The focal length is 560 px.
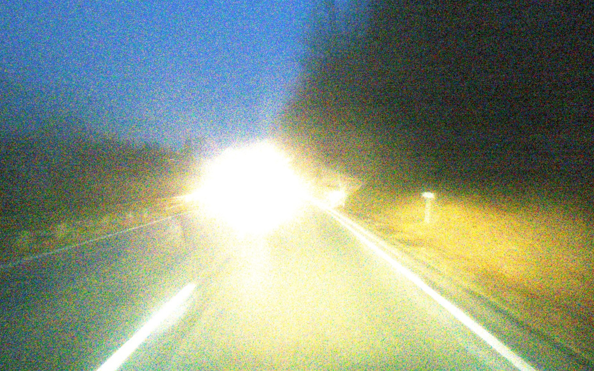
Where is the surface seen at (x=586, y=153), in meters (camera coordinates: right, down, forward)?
(6.93, -0.73, 13.19)

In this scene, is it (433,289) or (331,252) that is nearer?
(433,289)

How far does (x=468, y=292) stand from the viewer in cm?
768

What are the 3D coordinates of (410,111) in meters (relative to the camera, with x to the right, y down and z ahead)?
(6.53, -4.05, 31.85)

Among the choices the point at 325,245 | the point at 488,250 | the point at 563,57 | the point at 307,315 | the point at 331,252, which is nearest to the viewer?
the point at 307,315

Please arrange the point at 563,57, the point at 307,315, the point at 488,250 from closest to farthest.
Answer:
the point at 307,315 → the point at 488,250 → the point at 563,57

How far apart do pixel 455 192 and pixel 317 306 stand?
12.0 metres

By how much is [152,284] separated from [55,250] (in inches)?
202

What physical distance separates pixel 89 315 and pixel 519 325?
15.6ft

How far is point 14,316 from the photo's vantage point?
6244 millimetres

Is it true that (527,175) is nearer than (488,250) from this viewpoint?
No

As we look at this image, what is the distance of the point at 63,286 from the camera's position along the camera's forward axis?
7.74 meters

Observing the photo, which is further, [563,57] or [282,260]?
[563,57]

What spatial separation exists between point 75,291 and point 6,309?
3.86 feet

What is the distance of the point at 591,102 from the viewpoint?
13031 millimetres

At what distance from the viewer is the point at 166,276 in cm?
898

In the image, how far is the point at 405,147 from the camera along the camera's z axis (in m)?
35.7

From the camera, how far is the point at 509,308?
6.42 metres

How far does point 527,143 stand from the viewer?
16.6 m

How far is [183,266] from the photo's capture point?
992 cm

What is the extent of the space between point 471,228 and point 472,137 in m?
12.1

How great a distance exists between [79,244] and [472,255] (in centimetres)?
896

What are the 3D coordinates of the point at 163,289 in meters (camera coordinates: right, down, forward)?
(-1.81, 1.34, 7.67)
